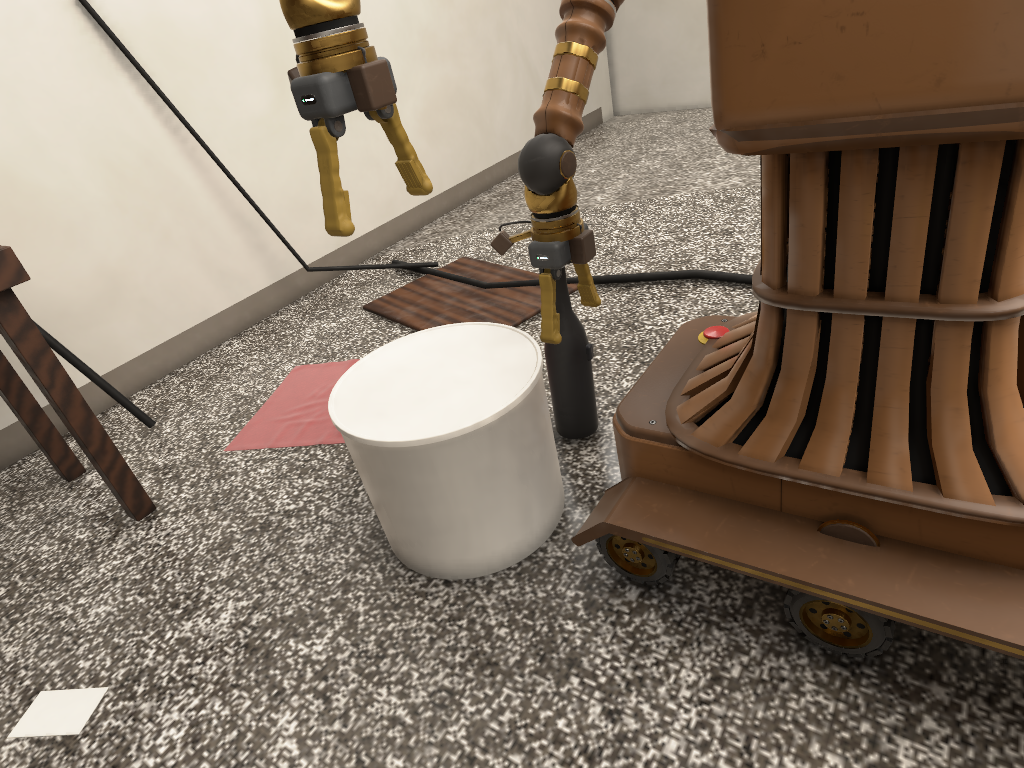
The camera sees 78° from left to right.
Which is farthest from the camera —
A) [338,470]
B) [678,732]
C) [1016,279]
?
[338,470]

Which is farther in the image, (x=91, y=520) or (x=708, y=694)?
(x=91, y=520)

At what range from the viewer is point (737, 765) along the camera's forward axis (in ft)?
1.914

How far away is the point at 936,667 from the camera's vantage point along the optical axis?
622 mm

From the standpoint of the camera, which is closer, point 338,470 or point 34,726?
point 34,726

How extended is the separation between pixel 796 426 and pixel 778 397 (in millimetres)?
33

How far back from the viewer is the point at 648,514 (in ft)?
2.277

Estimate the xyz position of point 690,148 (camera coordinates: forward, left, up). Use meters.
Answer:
(2.440, -0.690, 0.910)

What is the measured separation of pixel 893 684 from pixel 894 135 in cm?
51.3

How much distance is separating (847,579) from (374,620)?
54.9 centimetres

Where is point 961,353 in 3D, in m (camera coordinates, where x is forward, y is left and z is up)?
(0.502, -0.357, 0.024)

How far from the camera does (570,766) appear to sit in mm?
611

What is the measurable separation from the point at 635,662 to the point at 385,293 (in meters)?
1.315

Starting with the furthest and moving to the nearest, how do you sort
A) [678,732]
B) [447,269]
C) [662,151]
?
[662,151] → [447,269] → [678,732]

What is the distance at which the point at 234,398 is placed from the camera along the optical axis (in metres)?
1.411

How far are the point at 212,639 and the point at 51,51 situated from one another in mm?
1248

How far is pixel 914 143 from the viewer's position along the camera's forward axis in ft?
1.369

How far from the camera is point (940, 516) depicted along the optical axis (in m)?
0.561

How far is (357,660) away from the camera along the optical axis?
762mm

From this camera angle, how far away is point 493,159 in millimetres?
2513

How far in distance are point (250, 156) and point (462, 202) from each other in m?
0.885

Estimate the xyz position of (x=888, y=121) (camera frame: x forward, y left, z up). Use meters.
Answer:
(0.410, -0.244, 0.170)

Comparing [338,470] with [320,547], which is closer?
[320,547]
